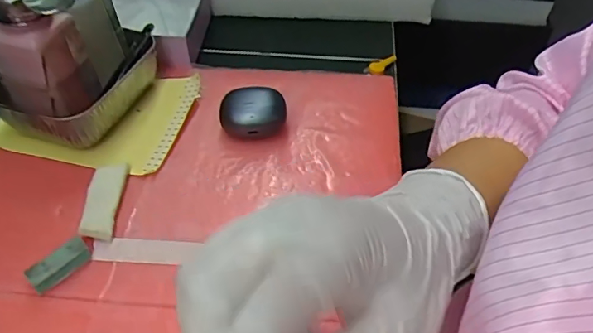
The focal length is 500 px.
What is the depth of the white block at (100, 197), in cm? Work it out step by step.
Edge pixels: (113, 165), (94, 238)
Real size ≈ 5.7 cm
Apparent size = √((113 - 94)² + (238 - 165)²) = 75 px
Depth = focal length × real size / apparent size = 500 × 5.7 / 75 = 38.0 cm
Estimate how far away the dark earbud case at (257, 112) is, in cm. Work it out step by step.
Edge pixels: (219, 112), (286, 112)
Real size ≈ 5.8 cm
Apparent size = 286 - 219 = 67 px
Depth = focal length × real size / apparent size = 500 × 5.8 / 67 = 43.3 cm
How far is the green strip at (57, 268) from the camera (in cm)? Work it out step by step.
Edge pixels: (30, 285), (87, 246)
Real size ≈ 4.7 cm
Apparent size = √((87 - 30)² + (285 - 246)²) = 69 px
Depth = focal length × real size / apparent size = 500 × 4.7 / 69 = 34.1 cm
